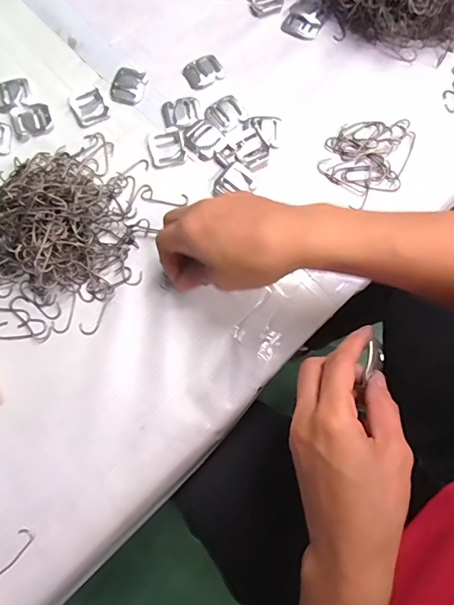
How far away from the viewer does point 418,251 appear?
24.4 cm

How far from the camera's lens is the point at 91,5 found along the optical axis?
439 mm

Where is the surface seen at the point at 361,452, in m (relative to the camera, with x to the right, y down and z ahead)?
(0.072, 0.080, 0.231)

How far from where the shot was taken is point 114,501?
31.7cm

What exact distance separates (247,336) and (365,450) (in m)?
0.141

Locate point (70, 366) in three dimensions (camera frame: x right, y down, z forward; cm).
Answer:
(-12.5, 5.1, 34.4)

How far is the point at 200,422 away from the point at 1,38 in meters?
0.415

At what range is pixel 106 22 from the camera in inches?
17.09

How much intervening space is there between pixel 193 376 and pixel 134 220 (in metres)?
0.143

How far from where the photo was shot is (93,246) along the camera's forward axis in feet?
1.188

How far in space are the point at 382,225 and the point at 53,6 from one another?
0.412m

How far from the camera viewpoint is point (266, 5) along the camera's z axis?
428 millimetres

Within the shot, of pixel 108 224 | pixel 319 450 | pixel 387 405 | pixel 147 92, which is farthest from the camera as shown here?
pixel 147 92

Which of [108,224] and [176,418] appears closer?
[176,418]

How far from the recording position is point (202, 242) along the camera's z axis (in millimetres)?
276

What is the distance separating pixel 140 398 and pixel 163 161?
20.8 cm

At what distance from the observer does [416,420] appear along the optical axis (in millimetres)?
389

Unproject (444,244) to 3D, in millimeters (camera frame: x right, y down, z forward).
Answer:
(123, -32, 244)

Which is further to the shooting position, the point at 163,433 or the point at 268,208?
the point at 163,433

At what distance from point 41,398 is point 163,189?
0.659ft

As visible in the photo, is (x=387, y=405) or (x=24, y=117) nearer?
(x=387, y=405)

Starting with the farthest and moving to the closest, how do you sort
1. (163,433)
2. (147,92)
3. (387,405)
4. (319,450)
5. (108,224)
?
(147,92)
(108,224)
(163,433)
(387,405)
(319,450)

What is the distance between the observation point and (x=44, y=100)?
15.84 inches
